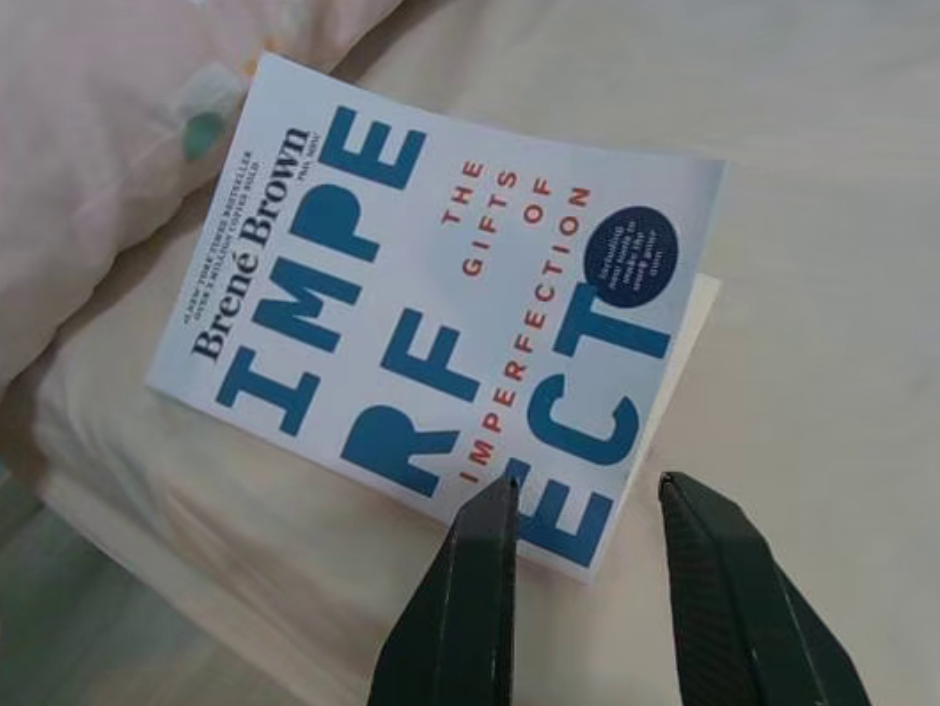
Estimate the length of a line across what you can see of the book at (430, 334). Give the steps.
Actual size ≈ 13.5 cm
Endpoints: (376, 488), (503, 132)
Size in pixels = √((503 − 376)² + (488 − 132)²) = 378 px
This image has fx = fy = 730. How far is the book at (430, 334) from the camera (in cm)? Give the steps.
Depth = focal length × actual size / size in pixels = 730 × 13.5 / 378 = 26.1 cm
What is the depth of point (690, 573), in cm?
9.3
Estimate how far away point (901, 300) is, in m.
0.30
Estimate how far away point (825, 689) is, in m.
0.07
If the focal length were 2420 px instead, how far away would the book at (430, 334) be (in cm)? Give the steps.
Depth = focal length × actual size / size in pixels = 2420 × 13.5 / 378 = 86.4 cm
